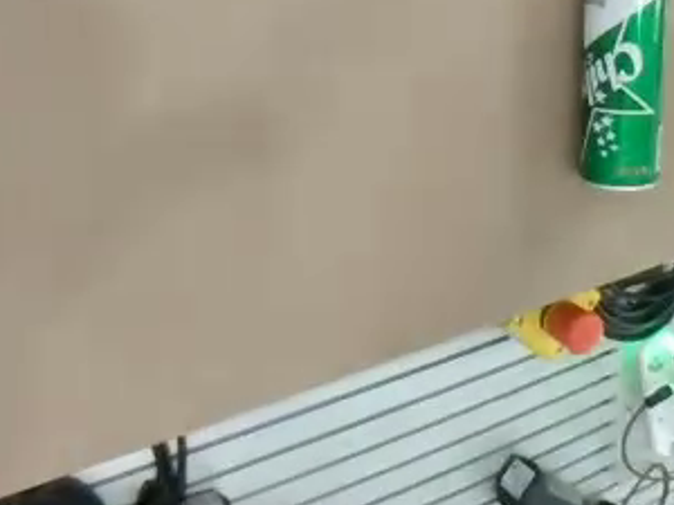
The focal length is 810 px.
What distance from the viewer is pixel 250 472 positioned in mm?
653

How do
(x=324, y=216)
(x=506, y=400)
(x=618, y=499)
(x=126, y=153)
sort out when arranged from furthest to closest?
(x=618, y=499), (x=506, y=400), (x=324, y=216), (x=126, y=153)

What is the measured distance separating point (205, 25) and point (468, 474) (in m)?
0.52

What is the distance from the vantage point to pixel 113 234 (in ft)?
1.34

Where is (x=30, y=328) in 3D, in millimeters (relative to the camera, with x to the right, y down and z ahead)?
(-161, 37, 404)

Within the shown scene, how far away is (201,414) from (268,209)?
12.5 centimetres

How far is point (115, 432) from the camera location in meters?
0.44

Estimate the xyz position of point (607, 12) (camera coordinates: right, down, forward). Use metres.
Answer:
(0.157, -0.145, 0.450)

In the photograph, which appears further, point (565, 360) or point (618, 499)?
point (618, 499)

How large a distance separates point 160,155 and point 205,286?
0.08m

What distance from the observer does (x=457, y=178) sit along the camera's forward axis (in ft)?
1.58

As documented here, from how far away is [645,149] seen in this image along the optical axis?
0.48 m

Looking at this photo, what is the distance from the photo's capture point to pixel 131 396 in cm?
43.9

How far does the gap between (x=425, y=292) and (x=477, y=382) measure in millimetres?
249

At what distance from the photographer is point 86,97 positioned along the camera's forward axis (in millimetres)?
382

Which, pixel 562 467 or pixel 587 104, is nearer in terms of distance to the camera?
pixel 587 104

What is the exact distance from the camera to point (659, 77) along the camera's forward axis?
46.4cm

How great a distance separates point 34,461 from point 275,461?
269mm

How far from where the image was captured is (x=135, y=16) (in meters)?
0.38

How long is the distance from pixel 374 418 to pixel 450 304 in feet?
0.70

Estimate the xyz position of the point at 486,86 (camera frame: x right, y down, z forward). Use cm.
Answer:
(8.6, -9.9, 46.9)

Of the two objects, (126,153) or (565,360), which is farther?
(565,360)

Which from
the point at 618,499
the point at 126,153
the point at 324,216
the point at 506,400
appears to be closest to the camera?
the point at 126,153
